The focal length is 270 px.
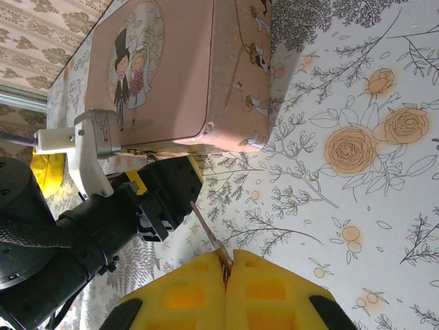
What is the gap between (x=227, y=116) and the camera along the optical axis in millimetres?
216

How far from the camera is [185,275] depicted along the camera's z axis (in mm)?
74

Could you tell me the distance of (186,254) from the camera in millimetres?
327

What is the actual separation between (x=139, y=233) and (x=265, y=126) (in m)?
0.158

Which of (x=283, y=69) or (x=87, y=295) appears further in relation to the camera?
(x=87, y=295)

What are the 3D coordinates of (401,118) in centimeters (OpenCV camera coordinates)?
(13.0, -3.3, 19.2)

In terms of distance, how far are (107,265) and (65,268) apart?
0.132ft

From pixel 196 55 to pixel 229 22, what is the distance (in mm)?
39

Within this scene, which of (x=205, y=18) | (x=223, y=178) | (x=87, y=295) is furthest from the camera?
(x=87, y=295)

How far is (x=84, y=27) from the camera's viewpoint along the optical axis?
0.617m

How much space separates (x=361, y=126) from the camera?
8.24 inches

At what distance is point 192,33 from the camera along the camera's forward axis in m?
0.224

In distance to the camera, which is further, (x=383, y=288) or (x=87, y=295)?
(x=87, y=295)

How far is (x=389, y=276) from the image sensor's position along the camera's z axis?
7.34 inches

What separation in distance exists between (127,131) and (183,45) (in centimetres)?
10.7

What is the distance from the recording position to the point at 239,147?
249 mm

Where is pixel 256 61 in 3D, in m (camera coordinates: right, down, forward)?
(0.033, -0.096, 0.250)

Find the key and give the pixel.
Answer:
(209, 232)
